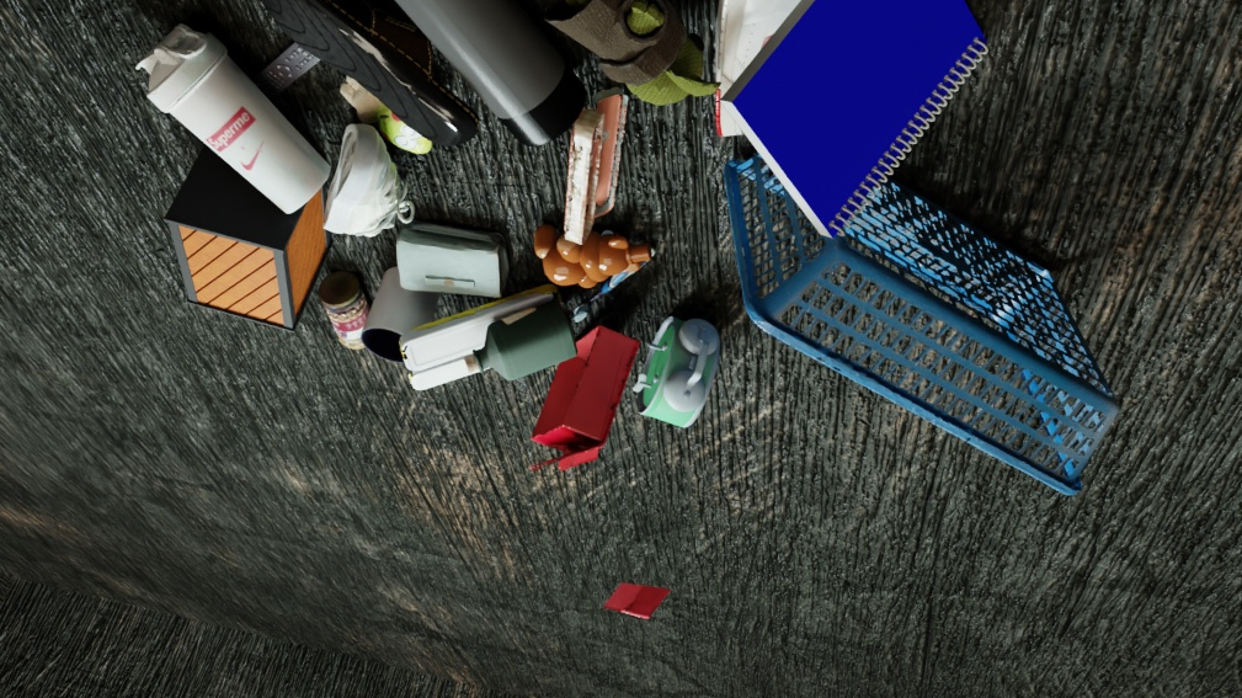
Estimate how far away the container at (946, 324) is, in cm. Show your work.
Edge pixels: (727, 199), (1118, 411)
Real size across the view: about 40.4 cm
Apparent size = sqrt((1118 - 727)^2 + (411 - 199)^2) = 445 px
Focal length: about 1130 px
Distance = focal length * real size / apparent size = 1130 * 40.4 / 445 = 102.6 cm
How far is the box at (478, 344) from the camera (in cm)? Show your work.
Edge pixels: (407, 370), (569, 318)
Real size across the view: about 21.1 cm
Apparent size = sqrt((569 - 407)^2 + (370 - 318)^2) = 170 px
Distance = focal length * real size / apparent size = 1130 * 21.1 / 170 = 140.3 cm
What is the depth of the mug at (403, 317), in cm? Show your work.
Edge pixels: (425, 292), (381, 357)
Real size across the view: about 10.1 cm
Apparent size = sqrt((425 - 381)^2 + (357 - 292)^2) = 78 px
Distance = focal length * real size / apparent size = 1130 * 10.1 / 78 = 146.3 cm
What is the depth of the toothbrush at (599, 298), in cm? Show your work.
Edge pixels: (649, 245), (572, 324)
Real size across the view: about 12.9 cm
Apparent size = sqrt((649 - 572)^2 + (324 - 245)^2) = 110 px
Distance = focal length * real size / apparent size = 1130 * 12.9 / 110 = 132.5 cm
